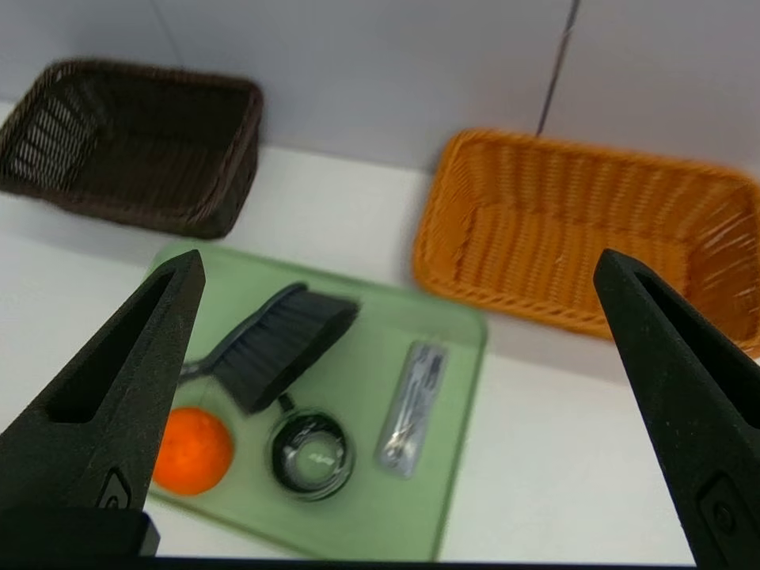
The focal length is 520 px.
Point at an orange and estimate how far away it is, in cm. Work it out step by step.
Position in the image: (195, 450)
Edge pixels: (184, 494), (207, 412)
Span in pixels = sqrt((207 - 184)**2 + (494 - 412)**2) = 85 px
Real span ~ 6.9 cm
Distance = focal length * real span / span in pixels = 520 * 6.9 / 85 = 42.2 cm
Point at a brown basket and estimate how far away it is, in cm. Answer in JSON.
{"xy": [125, 143], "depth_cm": 69.0}
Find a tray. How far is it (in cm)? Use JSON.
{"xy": [375, 523], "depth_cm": 44.5}
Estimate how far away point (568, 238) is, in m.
0.555
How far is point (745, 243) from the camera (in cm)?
44.9
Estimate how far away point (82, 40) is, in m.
0.606
